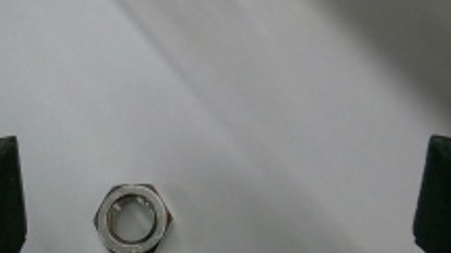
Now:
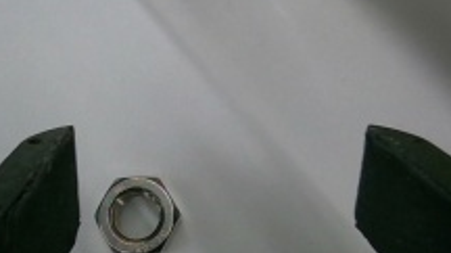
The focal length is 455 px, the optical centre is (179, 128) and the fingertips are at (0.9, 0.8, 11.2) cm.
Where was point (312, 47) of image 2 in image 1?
[294, 65]
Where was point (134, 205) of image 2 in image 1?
[129, 210]
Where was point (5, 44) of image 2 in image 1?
[5, 61]
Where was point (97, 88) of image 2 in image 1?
[93, 102]
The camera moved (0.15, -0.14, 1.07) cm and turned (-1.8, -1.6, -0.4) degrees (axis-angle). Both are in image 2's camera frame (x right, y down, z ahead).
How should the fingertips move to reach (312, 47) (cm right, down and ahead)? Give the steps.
Match in image 1: (294, 65)
Lens distortion: small
Corrected for the turn = (294, 65) rotated by (1.8, 1.6, 0.4) degrees = (309, 51)
Shift in y = 51 − 47 = 4 px, too small to triangulate
Depth by eye ≈ 14.7 cm
Right of the camera = (x − centre x) × depth / focal length = (312 − 179) × 14.7 / 455 = 4.3 cm
Down from the camera = (y − centre y) × depth / focal length = (47 − 128) × 14.7 / 455 = -2.6 cm
From the fingertips = (right, down, depth) − fingertips = (4.3, -2.6, 14.7) − (0.9, 0.8, 11.2) = (3.4, -3.4, 3.5) cm
Between the fingers? no
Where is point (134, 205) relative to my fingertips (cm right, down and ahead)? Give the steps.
Match in image 1: (129, 210)
Lens distortion: small
Corrected for the turn = (129, 210) rotated by (1.8, 1.6, 0.4) degrees = (142, 195)
Shift in y = 195 − 205 = -10 px
Pixels from centre = 195 − 128 = 67 px
Depth = (focal length × move down − pixels from centre × move ahead) / shift = (455 × (-0.14) − 67 × 1.07) / (-10) = (-63.7 − 71.69) / (-10) = -135.39 / (-10) = 13.5 cm
Right of the camera = (x − centre x) × depth / focal length = (134 − 179) × 13.5 / 455 = -1.3 cm
Down from the camera = (y − centre y) × depth / focal length = (205 − 128) × 13.5 / 455 = 2.3 cm
From the fingertips = (right, down, depth) − fingertips = (-1.3, 2.3, 13.5) − (0.9, 0.8, 11.2) = (-2.2, 1.5, 2.3) cm
Between the fingers? no
